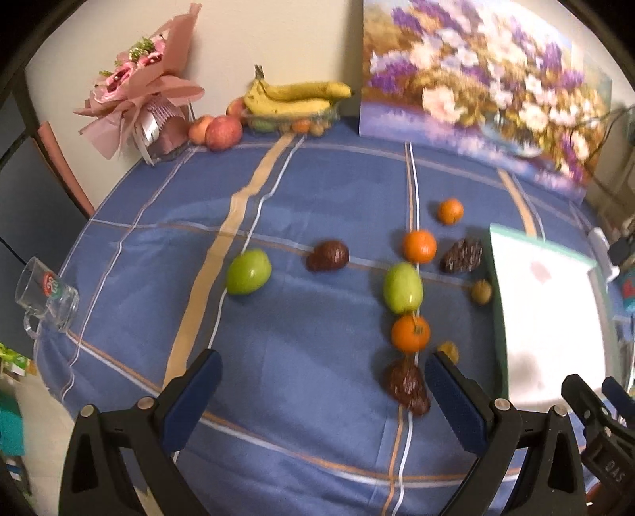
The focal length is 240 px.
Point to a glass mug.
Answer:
[46, 296]

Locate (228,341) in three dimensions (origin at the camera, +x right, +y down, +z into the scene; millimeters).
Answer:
(-90, 60, 220)

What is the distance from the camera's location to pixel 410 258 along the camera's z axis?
0.812ft

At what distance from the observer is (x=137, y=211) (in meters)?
0.331

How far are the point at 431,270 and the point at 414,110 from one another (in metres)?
0.308

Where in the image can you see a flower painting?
(476,91)

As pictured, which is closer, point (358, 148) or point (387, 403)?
point (387, 403)

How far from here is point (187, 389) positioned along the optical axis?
0.071 m

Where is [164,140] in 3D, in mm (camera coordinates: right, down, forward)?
(-324, -286, 365)

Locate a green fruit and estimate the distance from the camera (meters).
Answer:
(249,272), 0.227 meters

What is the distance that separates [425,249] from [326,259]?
0.103 m

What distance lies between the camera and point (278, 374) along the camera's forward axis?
204 millimetres

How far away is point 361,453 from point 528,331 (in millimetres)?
228

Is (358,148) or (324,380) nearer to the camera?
(324,380)

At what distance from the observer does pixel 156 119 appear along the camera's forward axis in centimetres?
29.2

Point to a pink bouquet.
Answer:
(139,95)

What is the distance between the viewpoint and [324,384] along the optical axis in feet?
0.651

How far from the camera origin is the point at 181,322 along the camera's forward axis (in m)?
0.230

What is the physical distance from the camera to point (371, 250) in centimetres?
26.6

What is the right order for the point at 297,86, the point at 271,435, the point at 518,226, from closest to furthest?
the point at 271,435 → the point at 518,226 → the point at 297,86

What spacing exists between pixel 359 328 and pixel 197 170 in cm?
38.7
